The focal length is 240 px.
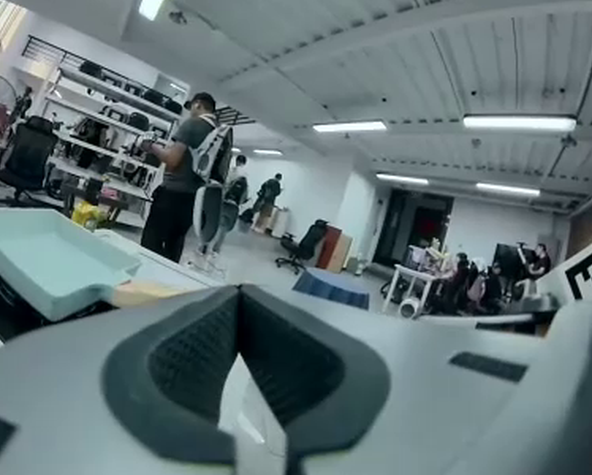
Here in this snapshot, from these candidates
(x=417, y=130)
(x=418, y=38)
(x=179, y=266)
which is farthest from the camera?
(x=417, y=130)

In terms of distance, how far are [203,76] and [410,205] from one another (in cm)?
507.2

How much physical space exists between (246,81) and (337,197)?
2863mm

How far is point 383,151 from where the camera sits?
497.2 centimetres

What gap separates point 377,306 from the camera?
420.7 centimetres

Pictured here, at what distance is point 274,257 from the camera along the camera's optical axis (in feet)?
16.534

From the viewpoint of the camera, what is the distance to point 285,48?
229.6 cm

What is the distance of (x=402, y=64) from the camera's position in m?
2.159

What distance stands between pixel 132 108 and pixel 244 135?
9.812ft

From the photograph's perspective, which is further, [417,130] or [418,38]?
[417,130]

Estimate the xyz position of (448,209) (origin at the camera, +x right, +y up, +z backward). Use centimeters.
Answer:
(345.4, 46.0, -523.7)

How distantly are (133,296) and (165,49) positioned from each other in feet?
13.560

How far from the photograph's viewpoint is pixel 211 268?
3103 mm

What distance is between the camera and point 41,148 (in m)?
1.519

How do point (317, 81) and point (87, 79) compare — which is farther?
point (317, 81)

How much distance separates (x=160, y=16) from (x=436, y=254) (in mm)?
5224

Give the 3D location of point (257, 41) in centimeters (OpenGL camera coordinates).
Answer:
(-36.3, 232.7, -223.2)

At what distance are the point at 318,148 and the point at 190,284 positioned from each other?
4602 mm

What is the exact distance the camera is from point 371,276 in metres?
5.820

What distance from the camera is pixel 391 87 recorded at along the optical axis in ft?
8.795

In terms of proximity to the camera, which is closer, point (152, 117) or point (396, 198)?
point (152, 117)

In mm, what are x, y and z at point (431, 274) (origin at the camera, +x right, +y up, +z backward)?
(2159, -659, -3876)

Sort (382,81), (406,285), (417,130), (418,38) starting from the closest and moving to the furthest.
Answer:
(418,38), (382,81), (417,130), (406,285)
